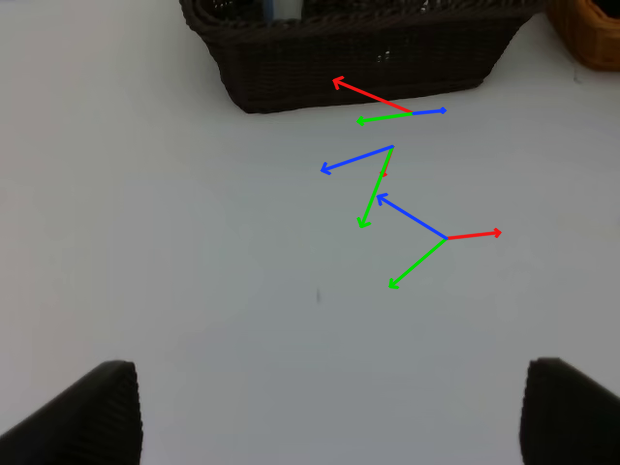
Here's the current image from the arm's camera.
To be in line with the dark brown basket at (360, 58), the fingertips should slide 4 cm to the right.
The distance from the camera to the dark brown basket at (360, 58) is 49 cm.
